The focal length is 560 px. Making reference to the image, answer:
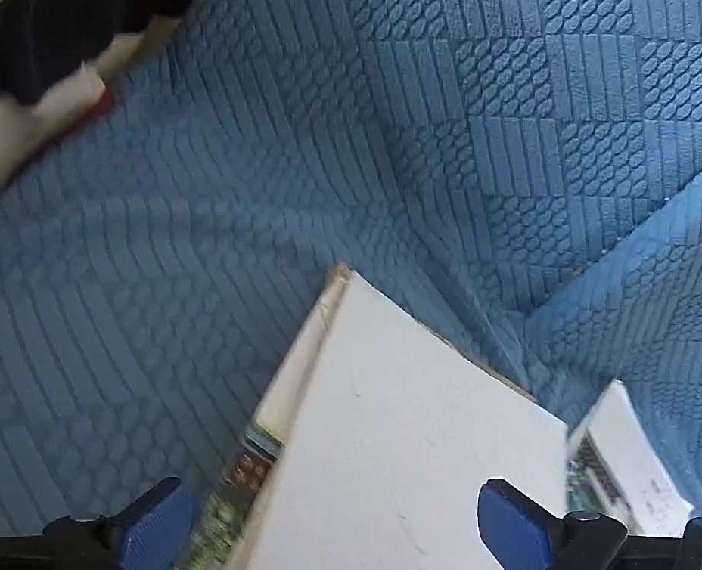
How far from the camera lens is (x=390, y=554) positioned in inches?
8.42

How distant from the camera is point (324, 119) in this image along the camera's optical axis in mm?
395

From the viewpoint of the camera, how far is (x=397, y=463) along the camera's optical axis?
0.803ft

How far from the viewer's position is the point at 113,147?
0.301 m

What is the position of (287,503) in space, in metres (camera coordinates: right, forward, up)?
(-0.024, 0.201, -0.082)

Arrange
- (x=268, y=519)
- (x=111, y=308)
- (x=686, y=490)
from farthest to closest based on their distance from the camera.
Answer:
(x=686, y=490) → (x=111, y=308) → (x=268, y=519)

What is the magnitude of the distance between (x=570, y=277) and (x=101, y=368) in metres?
0.352

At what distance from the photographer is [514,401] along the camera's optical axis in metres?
0.319

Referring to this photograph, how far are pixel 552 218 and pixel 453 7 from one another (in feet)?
0.576

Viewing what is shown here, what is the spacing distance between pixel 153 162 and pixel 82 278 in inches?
3.80

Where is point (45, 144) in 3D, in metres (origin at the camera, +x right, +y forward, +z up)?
(-0.168, 0.275, 0.082)

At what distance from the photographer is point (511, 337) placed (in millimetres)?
431

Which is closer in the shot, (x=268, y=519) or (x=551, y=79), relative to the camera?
(x=268, y=519)

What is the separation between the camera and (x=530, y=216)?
419 mm

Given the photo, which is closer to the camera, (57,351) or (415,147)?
(57,351)

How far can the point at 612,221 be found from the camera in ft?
1.305

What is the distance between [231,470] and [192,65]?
0.929 feet

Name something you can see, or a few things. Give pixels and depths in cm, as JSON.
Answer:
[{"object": "colourful-covered book", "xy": [238, 494], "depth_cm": 19.3}, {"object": "blue textured sofa cover", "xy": [416, 101], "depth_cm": 38.0}, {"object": "white booklet", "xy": [401, 479], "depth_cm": 24.1}]
